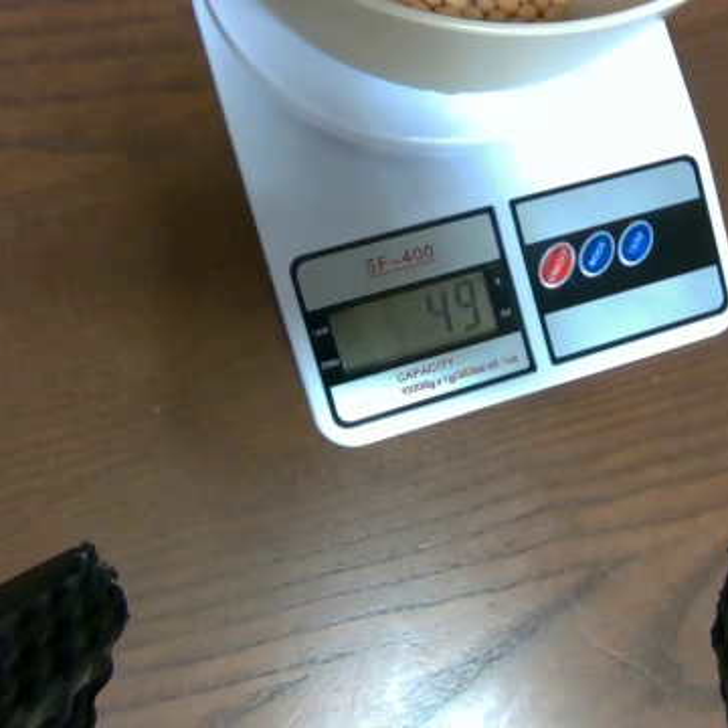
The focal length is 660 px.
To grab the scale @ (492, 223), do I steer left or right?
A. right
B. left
A
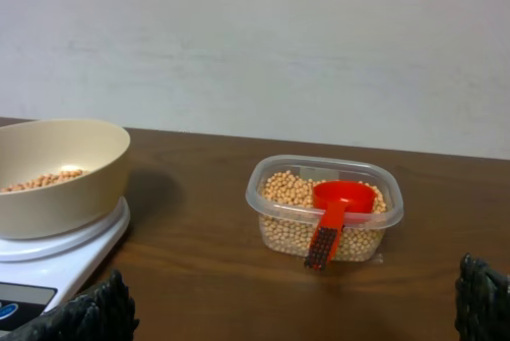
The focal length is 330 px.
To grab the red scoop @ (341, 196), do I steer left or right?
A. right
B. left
A
